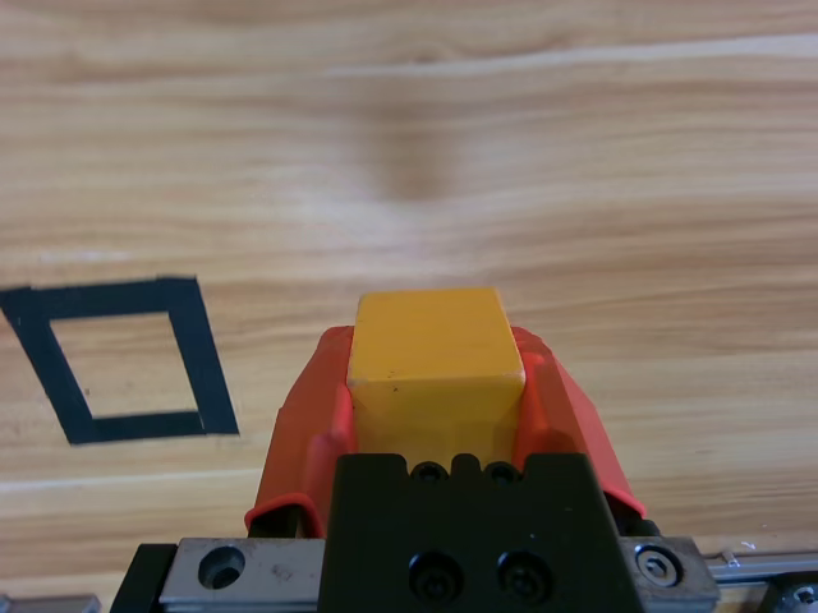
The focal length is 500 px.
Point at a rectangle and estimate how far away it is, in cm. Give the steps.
Location: (203, 364)
Edge pixels: (33, 366), (217, 354)
Span in pixels = sqrt((217 - 33)**2 + (366 - 354)**2) = 184 px
True span ~ 10.0 cm
Depth = focal length * true span / span in pixels = 500 * 10.0 / 184 = 27.2 cm
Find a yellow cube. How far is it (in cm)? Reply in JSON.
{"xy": [435, 342], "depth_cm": 12.2}
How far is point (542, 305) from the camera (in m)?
0.26
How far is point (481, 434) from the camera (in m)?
0.12
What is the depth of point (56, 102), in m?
0.20
